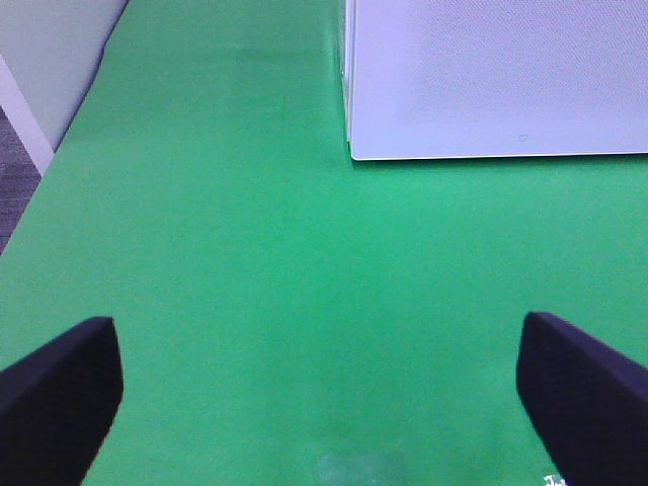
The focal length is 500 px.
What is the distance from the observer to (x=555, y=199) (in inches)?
19.03

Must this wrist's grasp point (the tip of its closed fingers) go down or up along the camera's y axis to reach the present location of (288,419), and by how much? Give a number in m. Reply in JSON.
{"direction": "down", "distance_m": 0.107}

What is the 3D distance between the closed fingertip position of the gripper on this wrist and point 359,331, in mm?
281

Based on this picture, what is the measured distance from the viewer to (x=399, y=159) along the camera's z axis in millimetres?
533

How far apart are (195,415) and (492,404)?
0.683ft

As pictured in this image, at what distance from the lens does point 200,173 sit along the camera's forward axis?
21.08 inches

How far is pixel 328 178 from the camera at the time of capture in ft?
1.704

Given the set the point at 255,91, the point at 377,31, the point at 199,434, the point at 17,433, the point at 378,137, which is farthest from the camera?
the point at 255,91

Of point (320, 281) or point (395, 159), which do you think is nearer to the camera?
point (320, 281)

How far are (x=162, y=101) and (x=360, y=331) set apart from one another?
40.8 cm

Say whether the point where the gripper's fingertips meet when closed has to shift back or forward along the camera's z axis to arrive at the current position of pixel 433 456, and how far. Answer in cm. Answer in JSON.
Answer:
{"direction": "forward", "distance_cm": 20.9}

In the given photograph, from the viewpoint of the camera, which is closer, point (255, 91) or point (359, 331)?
point (359, 331)

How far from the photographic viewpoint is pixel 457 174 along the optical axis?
1.683ft

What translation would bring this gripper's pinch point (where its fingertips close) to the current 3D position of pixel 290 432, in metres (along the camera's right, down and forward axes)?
(-0.022, 0.113, 0.223)

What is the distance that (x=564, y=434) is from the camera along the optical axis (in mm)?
104

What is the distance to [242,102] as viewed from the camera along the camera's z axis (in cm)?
62.2

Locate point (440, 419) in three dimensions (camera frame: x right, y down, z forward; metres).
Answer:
(0.082, 0.137, 0.346)

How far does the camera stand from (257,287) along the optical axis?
42.9 cm

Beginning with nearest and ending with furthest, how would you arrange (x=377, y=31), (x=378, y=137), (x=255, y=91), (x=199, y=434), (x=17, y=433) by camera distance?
(x=17, y=433) → (x=199, y=434) → (x=377, y=31) → (x=378, y=137) → (x=255, y=91)

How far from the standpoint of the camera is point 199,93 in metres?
0.640

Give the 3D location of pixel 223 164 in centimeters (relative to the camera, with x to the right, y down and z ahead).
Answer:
(-10.8, -6.1, 54.4)

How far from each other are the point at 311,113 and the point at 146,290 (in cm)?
28.7

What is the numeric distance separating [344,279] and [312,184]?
12.6 centimetres

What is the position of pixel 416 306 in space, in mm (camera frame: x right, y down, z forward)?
(77, 70, 409)

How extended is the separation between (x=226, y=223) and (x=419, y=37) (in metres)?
0.242

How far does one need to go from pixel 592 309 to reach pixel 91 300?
0.411 m

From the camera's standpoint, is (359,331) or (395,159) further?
(395,159)
